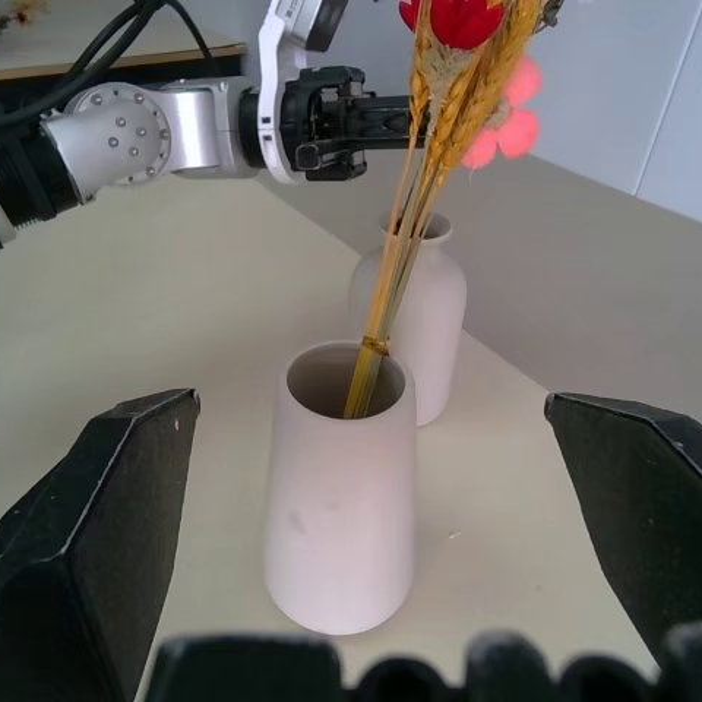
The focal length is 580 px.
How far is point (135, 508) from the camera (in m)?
0.073
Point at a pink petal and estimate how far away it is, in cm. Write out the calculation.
Position in the image: (518, 135)
Edges: (505, 152), (533, 113)
Size in pixels = sqrt((533 - 505)^2 + (152 - 113)^2) = 48 px
Actual size ≈ 1.9 cm
Depth = focal length * actual size / size in pixels = 580 * 1.9 / 48 = 23.0 cm
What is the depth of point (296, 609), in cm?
28.0
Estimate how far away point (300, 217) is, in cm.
67.4
